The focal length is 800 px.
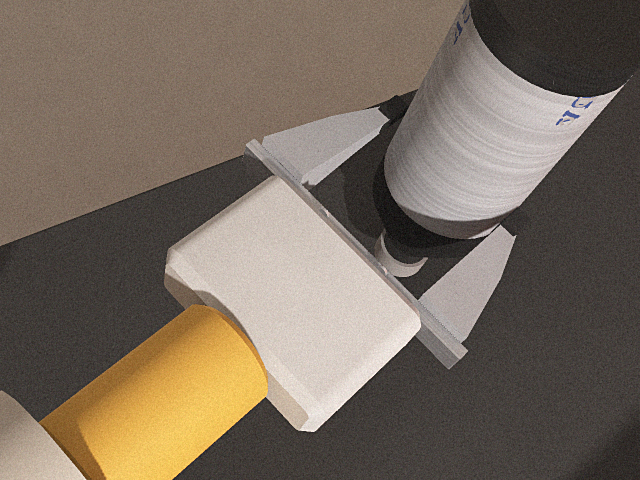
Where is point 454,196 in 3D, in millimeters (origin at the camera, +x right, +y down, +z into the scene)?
(59, -19, 351)

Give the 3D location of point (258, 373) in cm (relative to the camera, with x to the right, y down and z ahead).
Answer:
(-2.2, 4.8, 28.9)

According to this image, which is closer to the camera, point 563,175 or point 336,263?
point 336,263

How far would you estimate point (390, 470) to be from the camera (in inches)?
18.06

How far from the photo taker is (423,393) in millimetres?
470

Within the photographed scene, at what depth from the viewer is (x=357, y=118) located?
1.206 ft

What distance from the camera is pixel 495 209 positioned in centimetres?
35.7

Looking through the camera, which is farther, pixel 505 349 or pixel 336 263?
pixel 505 349

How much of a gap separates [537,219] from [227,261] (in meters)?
0.26

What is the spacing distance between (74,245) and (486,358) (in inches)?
10.42

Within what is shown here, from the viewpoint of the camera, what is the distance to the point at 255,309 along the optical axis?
300 millimetres

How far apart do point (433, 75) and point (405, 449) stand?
0.23 m

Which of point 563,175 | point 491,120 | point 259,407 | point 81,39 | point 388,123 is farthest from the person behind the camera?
point 81,39

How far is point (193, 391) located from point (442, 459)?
22.9 centimetres

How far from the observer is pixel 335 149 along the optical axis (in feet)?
1.16

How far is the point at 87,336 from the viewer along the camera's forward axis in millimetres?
490

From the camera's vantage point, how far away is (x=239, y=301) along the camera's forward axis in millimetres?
300
